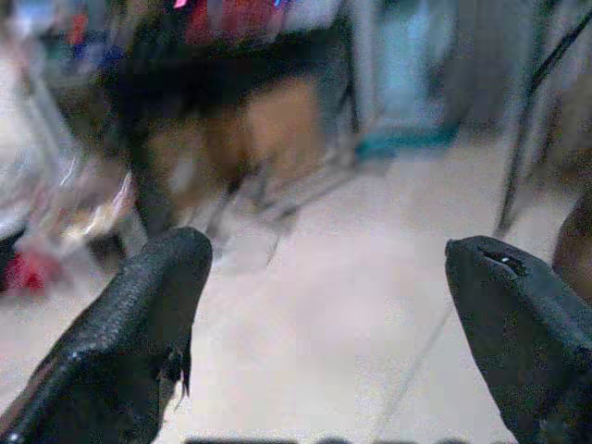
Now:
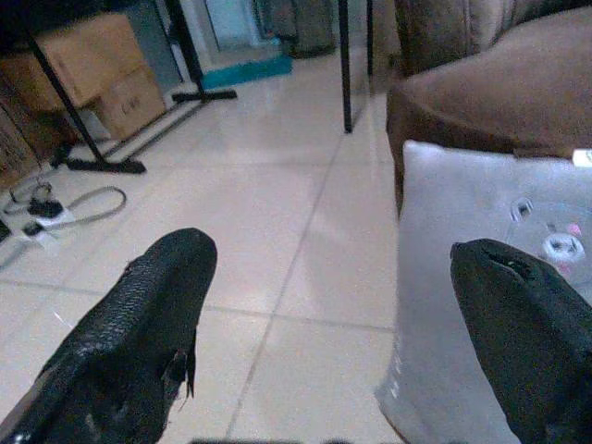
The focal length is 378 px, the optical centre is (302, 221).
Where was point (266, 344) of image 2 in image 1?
out of view
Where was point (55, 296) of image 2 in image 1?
[205, 330]
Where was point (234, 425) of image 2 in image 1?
out of view
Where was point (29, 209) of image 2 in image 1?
hidden
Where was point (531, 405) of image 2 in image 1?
on the gripper
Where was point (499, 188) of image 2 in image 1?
out of view
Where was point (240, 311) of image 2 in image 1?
[352, 407]
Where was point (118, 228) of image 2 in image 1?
[263, 282]
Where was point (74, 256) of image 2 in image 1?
[225, 297]
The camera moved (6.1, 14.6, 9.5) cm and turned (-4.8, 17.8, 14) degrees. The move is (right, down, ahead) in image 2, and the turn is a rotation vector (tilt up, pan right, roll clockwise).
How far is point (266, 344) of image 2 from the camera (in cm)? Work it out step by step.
Match in image 1: out of view, so can't triangulate
Depth ≈ 68.7 cm
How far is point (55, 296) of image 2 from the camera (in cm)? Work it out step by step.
Match in image 1: (205, 330)
Lens distortion: small
With the camera's turn undone = (205, 330) rotated by (4.8, -17.8, -14) degrees = (100, 345)
Disparity in y = 345 - 296 = 49 px
Pixels from centre = 345 - 221 = 124 px
Depth = (focal length * move down - pixels from centre * move ahead) / disparity = (378 * 14.6 - 124 * 9.5) / 49 = (5518.8 - 1178) / 49 = 4340.8 / 49 = 88.6 cm
